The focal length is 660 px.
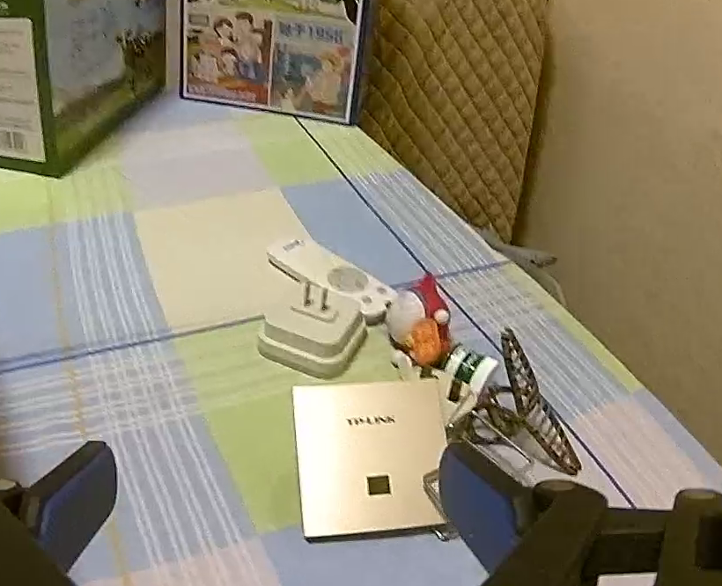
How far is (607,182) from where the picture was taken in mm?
1028

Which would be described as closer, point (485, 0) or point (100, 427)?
point (100, 427)

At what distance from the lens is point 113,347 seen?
0.433 meters

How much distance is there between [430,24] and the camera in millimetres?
869

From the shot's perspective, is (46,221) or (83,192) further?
(83,192)

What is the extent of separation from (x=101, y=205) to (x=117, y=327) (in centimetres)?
17.4

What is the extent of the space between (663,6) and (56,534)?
1.013 metres

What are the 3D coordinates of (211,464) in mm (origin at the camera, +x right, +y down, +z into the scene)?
(-86, 101, 370)

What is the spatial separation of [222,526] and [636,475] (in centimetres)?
26.9

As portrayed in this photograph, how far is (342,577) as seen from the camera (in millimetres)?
323

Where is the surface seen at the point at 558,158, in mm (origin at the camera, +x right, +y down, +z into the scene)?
(353, -234, 1109)

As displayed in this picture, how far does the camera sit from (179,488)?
35.2 centimetres

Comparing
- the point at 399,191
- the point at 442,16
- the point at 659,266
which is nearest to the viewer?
the point at 399,191

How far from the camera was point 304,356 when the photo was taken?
436mm

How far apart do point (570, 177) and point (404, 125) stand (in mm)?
347

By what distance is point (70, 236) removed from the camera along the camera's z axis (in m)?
0.527

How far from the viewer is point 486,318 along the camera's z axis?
0.518 metres

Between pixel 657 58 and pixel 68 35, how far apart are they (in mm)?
808

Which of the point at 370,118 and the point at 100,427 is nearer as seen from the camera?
the point at 100,427

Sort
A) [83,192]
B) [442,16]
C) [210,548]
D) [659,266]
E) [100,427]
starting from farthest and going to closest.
1. [659,266]
2. [442,16]
3. [83,192]
4. [100,427]
5. [210,548]

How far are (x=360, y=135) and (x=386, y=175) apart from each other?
9.8 cm

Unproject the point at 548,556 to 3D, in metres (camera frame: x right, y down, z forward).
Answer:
(0.025, 0.034, 0.079)

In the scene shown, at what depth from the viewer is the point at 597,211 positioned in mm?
1059
